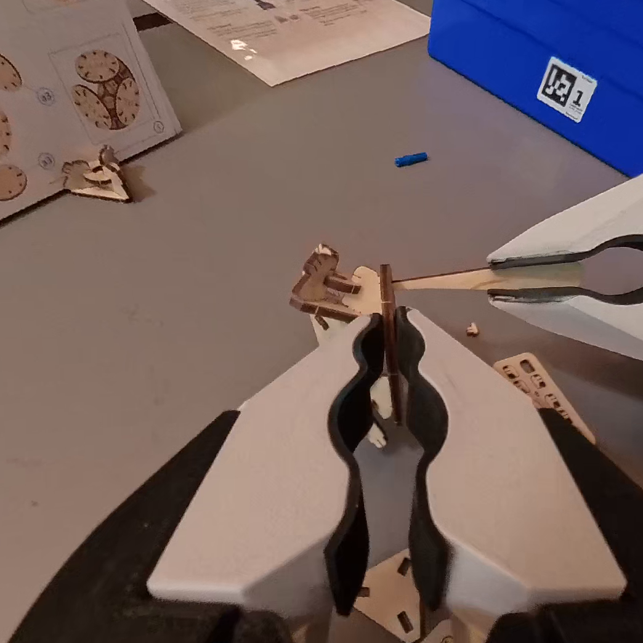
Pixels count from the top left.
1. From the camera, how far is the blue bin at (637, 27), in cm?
Somewhere near 29.7 centimetres.
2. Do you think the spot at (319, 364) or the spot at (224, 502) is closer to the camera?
Closer: the spot at (224, 502)
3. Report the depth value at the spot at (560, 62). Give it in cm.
34.7 centimetres or so.
